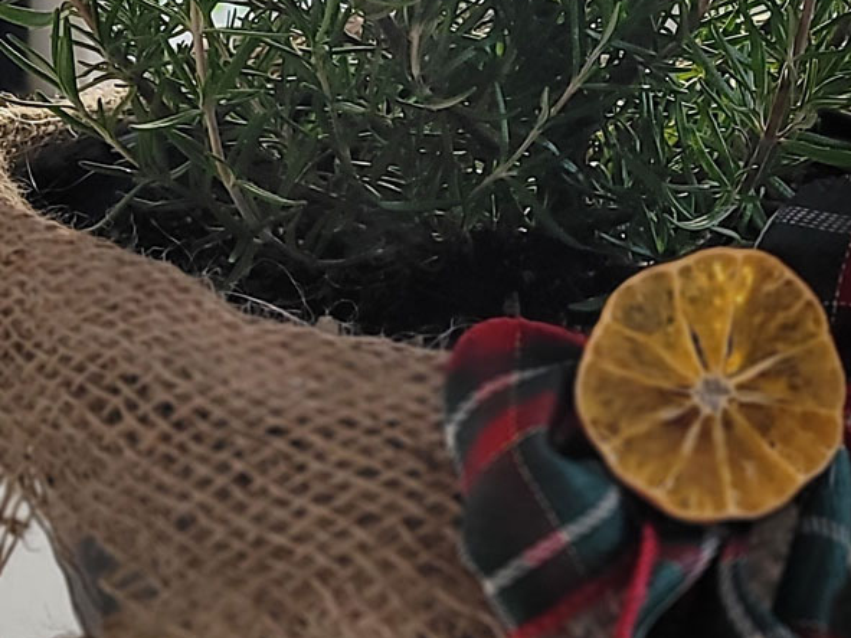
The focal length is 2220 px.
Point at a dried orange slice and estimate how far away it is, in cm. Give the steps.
Location: (713, 386)
Endpoints: (687, 255), (739, 519)
Apparent size = √((739 - 687)² + (519 - 255)²) = 269 px
Actual size ≈ 4.6 cm
Distance = focal length × actual size / apparent size = 2220 × 4.6 / 269 = 38.0 cm
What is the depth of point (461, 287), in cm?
47.7
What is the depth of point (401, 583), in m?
0.374
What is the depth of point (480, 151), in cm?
46.3
